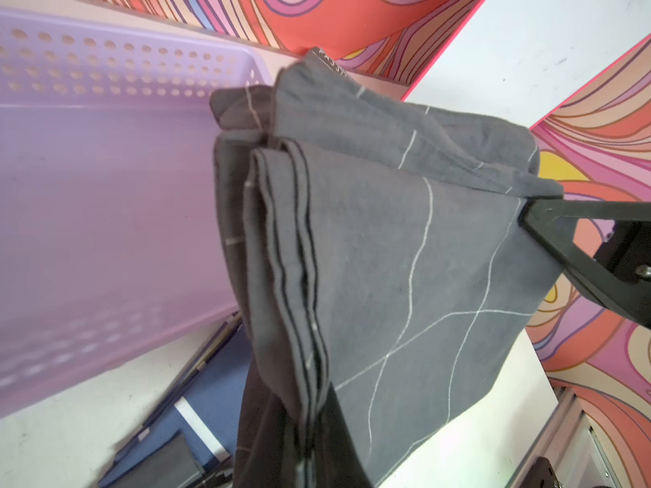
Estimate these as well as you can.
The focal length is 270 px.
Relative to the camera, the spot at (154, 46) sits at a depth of 0.245 m.
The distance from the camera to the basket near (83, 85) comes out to 0.240 m.
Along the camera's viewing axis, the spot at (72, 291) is 0.210 m out.
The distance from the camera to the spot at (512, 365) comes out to 0.516 m.
